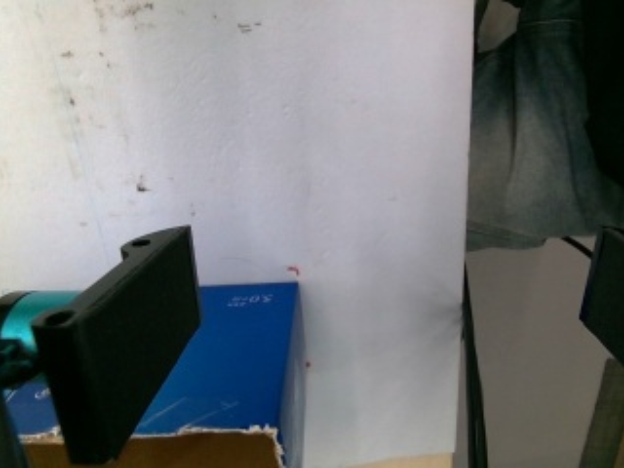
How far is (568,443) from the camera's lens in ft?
3.99

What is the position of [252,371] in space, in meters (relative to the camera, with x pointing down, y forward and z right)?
(0.083, 0.259, -0.035)

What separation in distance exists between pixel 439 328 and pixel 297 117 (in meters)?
0.22

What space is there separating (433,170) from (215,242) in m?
0.19

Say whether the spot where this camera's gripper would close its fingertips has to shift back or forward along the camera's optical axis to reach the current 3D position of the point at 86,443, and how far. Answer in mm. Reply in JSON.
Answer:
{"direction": "back", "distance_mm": 40}

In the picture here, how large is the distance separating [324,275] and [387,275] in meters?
0.05

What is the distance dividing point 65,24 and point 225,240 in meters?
0.19

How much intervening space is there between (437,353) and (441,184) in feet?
0.53

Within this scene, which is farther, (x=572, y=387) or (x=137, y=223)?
(x=572, y=387)

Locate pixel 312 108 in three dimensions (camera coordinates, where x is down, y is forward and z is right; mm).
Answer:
(-94, 318, 1)

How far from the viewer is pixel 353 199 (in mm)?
340

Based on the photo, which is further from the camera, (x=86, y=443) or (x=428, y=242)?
(x=428, y=242)

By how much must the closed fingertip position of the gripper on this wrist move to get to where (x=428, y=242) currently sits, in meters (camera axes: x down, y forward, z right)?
(0.000, 0.237, 0.077)

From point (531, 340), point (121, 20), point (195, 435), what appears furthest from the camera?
point (531, 340)

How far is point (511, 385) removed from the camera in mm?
1140

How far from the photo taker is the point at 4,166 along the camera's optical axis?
34.3 cm

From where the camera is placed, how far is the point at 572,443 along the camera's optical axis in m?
1.22

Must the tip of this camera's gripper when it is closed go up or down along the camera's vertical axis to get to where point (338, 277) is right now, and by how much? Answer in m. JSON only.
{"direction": "down", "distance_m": 0.030}

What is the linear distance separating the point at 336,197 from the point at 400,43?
124 mm

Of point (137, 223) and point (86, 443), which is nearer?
point (86, 443)

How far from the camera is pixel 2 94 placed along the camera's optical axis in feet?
1.07

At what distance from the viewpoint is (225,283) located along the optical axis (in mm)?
369

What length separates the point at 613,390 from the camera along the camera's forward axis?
1.15 meters

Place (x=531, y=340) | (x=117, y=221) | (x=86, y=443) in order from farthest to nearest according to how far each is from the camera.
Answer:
(x=531, y=340) → (x=117, y=221) → (x=86, y=443)

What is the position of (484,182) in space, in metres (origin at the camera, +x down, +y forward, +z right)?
(-0.052, 0.408, 0.173)

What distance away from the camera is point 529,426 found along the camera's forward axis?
1193 millimetres

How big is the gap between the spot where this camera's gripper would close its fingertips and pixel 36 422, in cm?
22.4
